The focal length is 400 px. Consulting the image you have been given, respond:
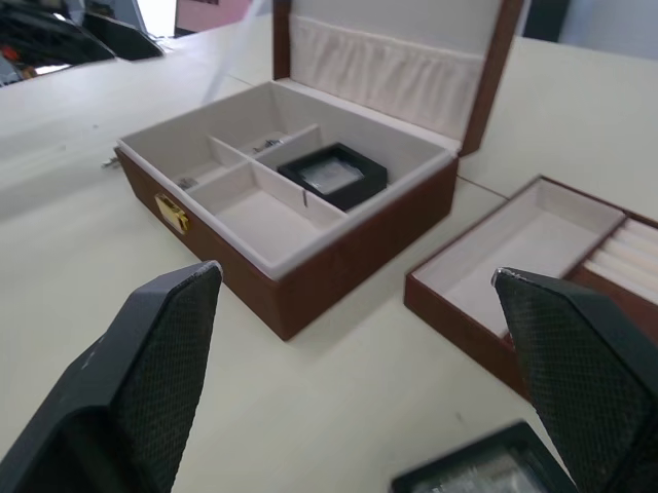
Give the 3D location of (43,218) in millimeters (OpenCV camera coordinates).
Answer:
(-255, -25, 354)

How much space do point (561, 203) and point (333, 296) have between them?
0.615 ft

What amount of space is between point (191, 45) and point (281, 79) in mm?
413

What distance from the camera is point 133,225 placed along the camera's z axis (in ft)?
1.105

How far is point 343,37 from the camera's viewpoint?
0.350m

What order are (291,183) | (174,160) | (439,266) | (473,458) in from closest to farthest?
(473,458), (439,266), (291,183), (174,160)

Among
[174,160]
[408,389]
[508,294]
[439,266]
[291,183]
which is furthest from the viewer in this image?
[174,160]

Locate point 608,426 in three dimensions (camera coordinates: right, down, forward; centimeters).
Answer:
(4.6, 2.9, 6.4)

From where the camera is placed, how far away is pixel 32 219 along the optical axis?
35.3 centimetres

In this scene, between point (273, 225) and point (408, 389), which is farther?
point (273, 225)

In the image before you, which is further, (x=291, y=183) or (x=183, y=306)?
(x=291, y=183)

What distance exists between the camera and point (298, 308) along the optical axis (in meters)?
0.232

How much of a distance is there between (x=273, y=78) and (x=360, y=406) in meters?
0.339

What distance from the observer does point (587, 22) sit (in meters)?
0.773

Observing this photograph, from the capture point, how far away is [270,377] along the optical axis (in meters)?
0.224

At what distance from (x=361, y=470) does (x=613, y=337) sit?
15.1 cm

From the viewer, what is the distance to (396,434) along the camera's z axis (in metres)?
0.195

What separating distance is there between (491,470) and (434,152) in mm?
202

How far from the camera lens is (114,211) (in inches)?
13.94

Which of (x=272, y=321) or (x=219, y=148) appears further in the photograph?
(x=219, y=148)

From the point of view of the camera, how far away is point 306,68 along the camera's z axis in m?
0.397

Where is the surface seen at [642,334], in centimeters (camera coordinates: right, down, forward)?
(5.2, 1.5, 6.6)

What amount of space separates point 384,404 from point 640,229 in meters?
0.200
